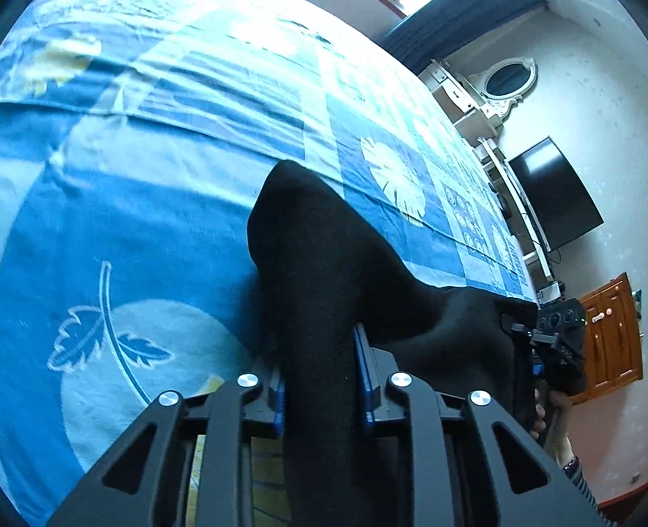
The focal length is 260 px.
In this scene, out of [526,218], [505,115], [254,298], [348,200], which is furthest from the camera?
[505,115]

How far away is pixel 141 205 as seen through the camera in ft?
0.363

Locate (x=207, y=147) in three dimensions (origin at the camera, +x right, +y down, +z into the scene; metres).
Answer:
(-0.078, -0.078, 0.151)

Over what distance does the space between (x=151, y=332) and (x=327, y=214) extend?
0.095m

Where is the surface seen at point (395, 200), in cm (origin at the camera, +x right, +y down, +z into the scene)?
(7.8, -6.8, 27.4)

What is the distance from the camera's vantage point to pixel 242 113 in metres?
0.184

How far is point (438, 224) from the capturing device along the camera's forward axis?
331mm

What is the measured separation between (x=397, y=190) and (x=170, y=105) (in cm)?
24.7

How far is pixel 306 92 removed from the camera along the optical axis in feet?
0.881

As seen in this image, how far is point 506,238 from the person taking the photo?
2.249ft

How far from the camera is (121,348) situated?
0.082 m

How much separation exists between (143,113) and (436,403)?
0.737 feet

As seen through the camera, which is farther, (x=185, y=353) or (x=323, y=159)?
(x=323, y=159)

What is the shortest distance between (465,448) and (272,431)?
0.058 metres

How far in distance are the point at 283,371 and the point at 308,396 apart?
1.3 centimetres

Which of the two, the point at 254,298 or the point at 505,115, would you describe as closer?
the point at 254,298

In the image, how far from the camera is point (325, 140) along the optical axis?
23.9cm

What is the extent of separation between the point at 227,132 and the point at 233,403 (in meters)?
0.175

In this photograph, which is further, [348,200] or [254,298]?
[348,200]

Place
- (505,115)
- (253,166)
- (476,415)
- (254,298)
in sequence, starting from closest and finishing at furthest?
(476,415), (254,298), (253,166), (505,115)

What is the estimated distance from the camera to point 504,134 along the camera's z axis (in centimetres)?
183.3

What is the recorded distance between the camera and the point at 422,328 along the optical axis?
160mm

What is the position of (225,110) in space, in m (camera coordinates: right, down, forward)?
(-0.079, -0.123, 0.175)
